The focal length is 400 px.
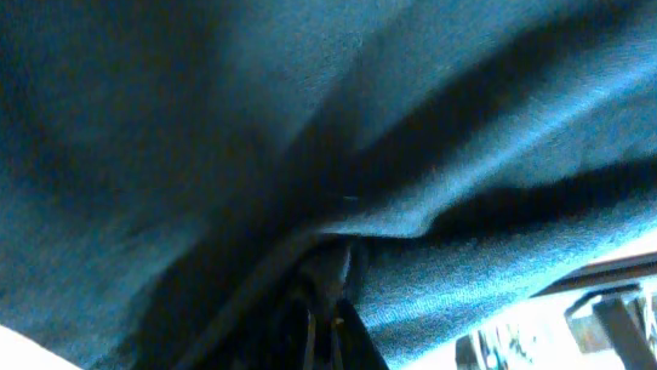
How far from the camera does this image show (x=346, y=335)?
0.236 feet

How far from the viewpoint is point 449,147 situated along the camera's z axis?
0.385 ft

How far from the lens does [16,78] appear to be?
0.09 metres

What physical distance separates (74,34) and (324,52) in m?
0.06

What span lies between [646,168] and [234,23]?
0.490ft

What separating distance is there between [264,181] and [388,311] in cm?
5.8

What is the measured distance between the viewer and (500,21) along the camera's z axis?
0.11m

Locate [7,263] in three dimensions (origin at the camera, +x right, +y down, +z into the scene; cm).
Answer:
(-8.0, 2.0, 9.7)

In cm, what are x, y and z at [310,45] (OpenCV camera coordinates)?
(-0.5, -3.6, 10.0)

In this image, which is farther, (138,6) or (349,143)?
(349,143)

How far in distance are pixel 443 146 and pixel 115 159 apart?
9.1 cm

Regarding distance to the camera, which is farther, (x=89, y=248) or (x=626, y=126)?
(x=626, y=126)

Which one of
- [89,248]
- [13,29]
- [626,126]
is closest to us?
[13,29]

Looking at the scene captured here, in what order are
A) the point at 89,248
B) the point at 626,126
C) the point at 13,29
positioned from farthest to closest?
the point at 626,126, the point at 89,248, the point at 13,29

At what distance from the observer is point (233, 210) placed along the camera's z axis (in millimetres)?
114

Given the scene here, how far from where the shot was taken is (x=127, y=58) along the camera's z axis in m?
0.09

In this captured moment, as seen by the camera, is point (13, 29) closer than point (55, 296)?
Yes

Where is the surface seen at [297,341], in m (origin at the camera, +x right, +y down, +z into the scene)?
(-0.005, 0.027, 0.070)

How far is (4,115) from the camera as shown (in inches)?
3.51

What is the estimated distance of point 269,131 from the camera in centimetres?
10.7

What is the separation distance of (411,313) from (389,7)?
0.09m

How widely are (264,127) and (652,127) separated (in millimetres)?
137

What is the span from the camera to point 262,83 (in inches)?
4.01
